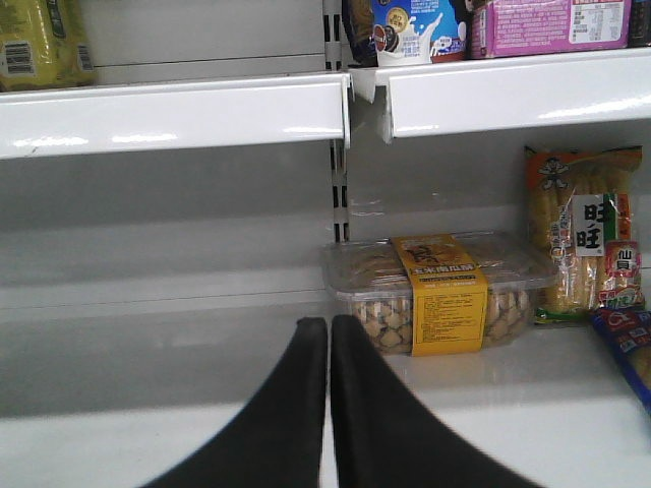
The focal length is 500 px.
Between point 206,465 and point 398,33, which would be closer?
point 206,465

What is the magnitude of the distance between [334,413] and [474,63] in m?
0.185

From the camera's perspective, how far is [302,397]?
8.1 centimetres

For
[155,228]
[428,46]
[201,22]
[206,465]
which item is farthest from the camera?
[155,228]

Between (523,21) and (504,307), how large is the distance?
294mm

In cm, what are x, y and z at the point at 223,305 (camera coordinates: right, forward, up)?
(-13.9, 67.3, -10.5)

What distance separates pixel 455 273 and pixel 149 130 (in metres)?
0.351

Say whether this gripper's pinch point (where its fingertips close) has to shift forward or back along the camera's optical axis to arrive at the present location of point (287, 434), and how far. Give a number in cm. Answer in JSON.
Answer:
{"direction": "back", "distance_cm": 5.0}

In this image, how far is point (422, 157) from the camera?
61.9cm

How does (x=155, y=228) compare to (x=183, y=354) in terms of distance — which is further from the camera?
(x=155, y=228)

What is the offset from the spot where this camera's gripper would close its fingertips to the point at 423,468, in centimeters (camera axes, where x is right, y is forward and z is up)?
(1.2, -5.9, 0.1)

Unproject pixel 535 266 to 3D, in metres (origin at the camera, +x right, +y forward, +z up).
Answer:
(0.214, 0.519, -0.041)

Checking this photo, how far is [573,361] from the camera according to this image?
0.515 meters

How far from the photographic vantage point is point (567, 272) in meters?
0.572

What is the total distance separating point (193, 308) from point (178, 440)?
24.8cm

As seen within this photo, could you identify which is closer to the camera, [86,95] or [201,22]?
[86,95]

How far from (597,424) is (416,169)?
331mm

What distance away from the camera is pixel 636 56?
0.229 m

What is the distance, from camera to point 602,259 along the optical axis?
57.0cm

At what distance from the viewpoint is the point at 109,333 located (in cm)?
63.5

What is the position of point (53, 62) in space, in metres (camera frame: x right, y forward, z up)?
(-0.251, 0.463, 0.152)

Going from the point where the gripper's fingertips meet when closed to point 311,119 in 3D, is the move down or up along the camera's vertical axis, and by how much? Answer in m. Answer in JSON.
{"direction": "up", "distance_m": 0.084}

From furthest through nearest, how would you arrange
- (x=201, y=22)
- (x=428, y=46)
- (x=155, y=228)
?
(x=155, y=228) → (x=201, y=22) → (x=428, y=46)

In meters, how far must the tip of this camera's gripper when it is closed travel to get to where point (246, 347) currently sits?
0.486

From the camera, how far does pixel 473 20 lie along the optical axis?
14.00 inches

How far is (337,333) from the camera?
0.105 m

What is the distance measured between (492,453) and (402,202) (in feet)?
1.042
